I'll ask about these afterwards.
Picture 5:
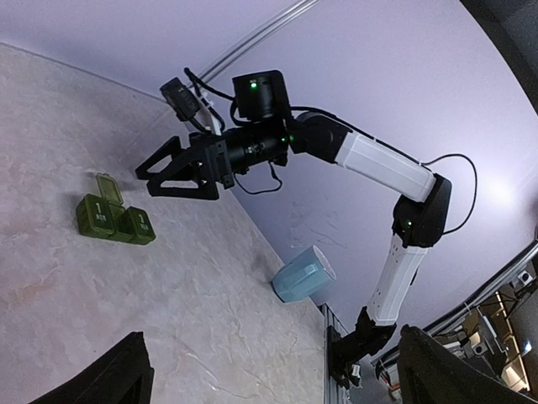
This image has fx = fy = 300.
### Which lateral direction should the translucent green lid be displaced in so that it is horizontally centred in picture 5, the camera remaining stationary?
right

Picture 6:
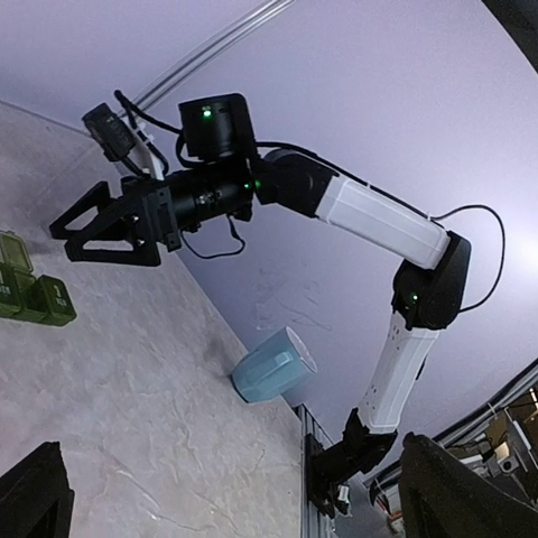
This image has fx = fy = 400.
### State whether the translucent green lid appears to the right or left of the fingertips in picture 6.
left

